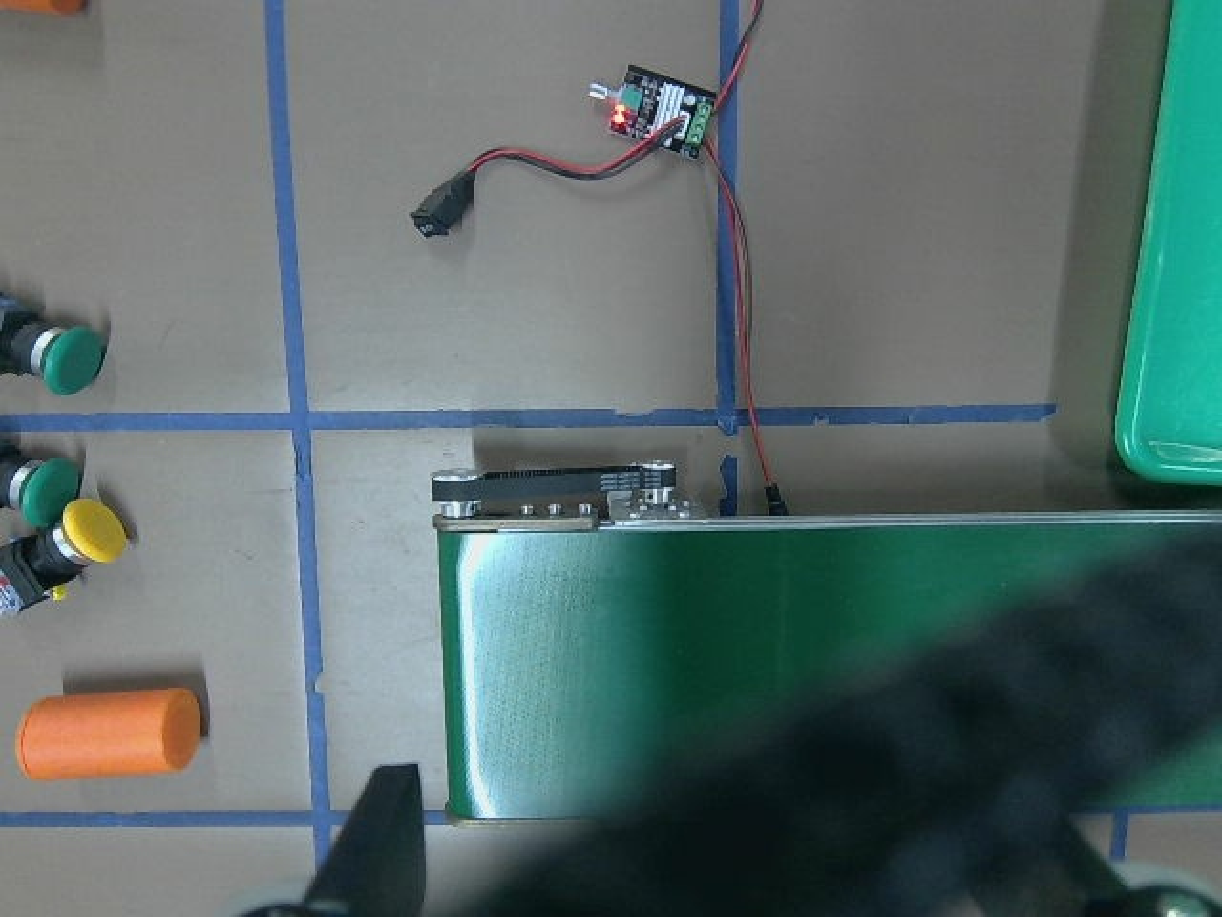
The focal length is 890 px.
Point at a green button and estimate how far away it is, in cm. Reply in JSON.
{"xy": [73, 354], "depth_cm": 47.0}
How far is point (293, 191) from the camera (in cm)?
48.1
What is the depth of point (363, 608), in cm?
51.2
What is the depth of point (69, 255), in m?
0.49
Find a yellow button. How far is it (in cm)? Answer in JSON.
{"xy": [96, 533], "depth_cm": 48.1}
